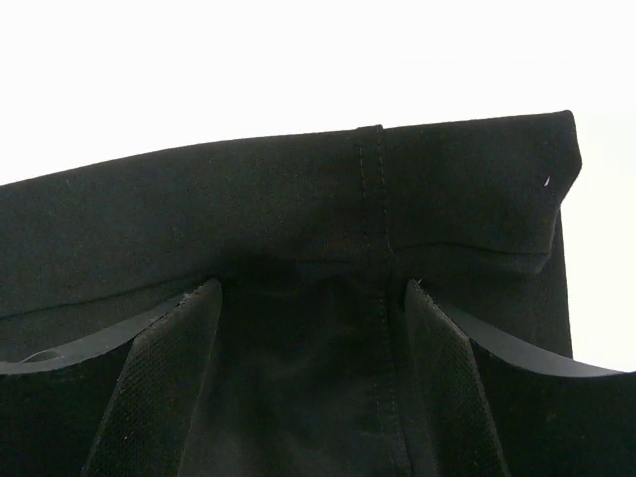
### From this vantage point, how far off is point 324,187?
13.1 cm

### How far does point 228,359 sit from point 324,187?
7.6 cm

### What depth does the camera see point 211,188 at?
13.3 cm

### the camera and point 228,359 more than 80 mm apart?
Yes

